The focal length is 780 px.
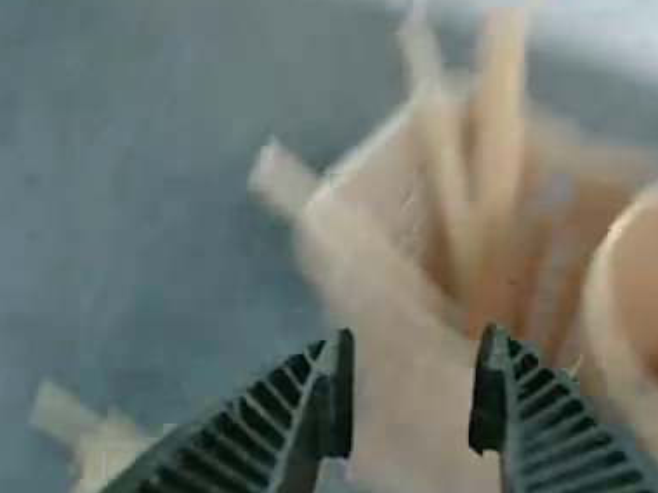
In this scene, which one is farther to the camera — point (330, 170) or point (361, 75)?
point (361, 75)

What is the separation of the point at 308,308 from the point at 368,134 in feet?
0.37

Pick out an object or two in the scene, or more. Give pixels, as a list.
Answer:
- basket (386, 304)

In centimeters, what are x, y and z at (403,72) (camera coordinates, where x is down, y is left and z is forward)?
(-10.2, -4.3, 45.2)

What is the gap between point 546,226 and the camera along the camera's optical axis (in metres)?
0.23

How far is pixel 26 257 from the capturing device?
391 mm

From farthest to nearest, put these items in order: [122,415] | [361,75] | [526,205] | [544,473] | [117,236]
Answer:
[361,75], [117,236], [122,415], [526,205], [544,473]

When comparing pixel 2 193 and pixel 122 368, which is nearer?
pixel 122 368

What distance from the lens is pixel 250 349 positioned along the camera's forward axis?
35.1cm

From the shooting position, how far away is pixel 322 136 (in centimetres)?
42.5

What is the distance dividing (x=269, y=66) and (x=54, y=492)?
0.835ft

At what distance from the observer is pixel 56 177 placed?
41.9cm

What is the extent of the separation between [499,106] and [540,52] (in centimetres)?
26.6

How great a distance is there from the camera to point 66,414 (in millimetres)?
341

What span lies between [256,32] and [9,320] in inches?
8.73

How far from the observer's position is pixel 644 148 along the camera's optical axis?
0.40 metres

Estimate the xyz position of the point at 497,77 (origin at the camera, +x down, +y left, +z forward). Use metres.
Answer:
(-0.048, -0.047, 0.215)

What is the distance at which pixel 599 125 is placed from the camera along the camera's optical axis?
0.42 m
